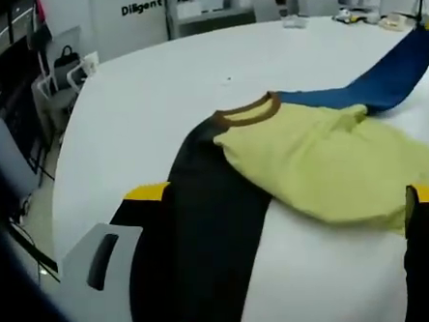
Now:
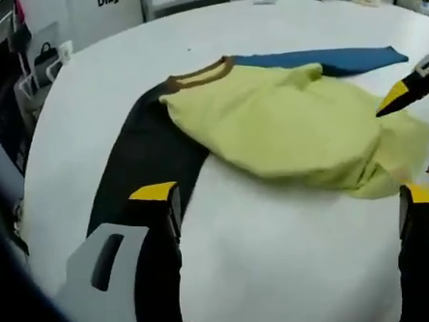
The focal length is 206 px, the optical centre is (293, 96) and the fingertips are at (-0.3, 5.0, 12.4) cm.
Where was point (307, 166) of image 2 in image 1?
[368, 214]
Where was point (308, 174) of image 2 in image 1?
[368, 219]
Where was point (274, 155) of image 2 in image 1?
[339, 204]
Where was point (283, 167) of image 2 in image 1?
[348, 216]
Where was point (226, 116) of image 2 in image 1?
[288, 164]
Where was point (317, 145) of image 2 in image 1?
[373, 193]
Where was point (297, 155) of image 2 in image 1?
[357, 203]
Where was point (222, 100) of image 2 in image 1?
[282, 146]
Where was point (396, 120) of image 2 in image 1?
out of view
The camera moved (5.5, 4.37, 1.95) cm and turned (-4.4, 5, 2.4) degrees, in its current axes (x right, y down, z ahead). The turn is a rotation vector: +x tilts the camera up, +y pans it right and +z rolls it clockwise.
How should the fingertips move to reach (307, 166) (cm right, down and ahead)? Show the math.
Match in image 1: (368, 214)
Lens distortion: too large to triangulate
Depth ≈ 17.8 cm
Right of the camera ≈ 1.2 cm
Down from the camera ≈ 6.3 cm
From the fingertips = (right, down, depth) - fingertips = (1.2, 6.3, 17.8) - (-0.3, 5.0, 12.4) = (1.5, 1.3, 5.4) cm
Is that point where the fingertips would close? no
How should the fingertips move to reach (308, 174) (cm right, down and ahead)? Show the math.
Match in image 1: (368, 219)
Lens distortion: too large to triangulate
Depth ≈ 17.5 cm
Right of the camera ≈ 1.3 cm
Down from the camera ≈ 7.0 cm
From the fingertips = (right, down, depth) - fingertips = (1.3, 7.0, 17.5) - (-0.3, 5.0, 12.4) = (1.6, 2.0, 5.1) cm
Is that point where the fingertips would close? no
